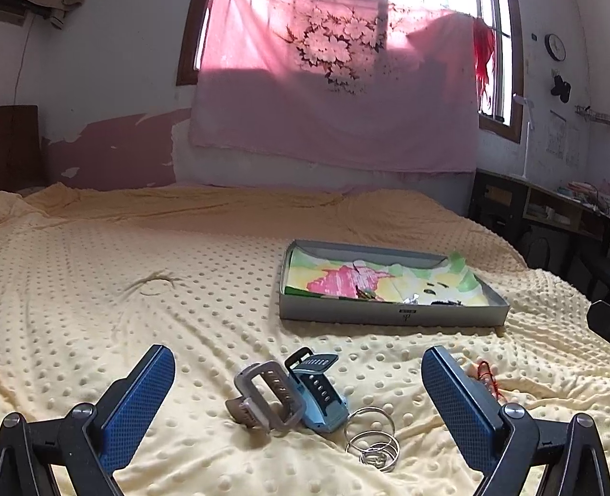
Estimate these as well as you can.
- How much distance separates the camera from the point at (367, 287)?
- 0.480 m
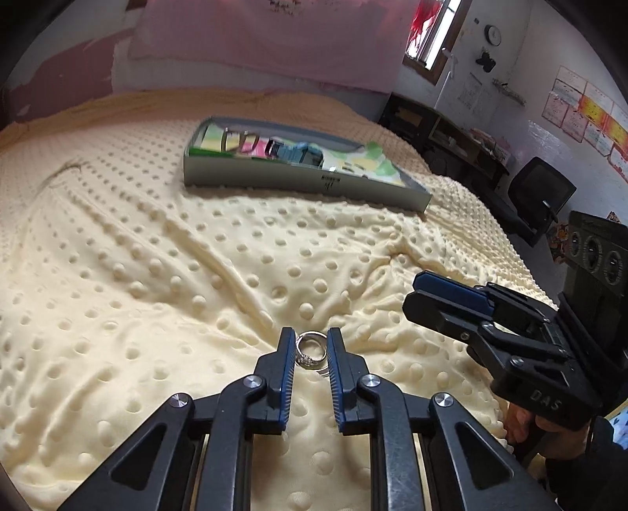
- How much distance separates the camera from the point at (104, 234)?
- 0.141 m
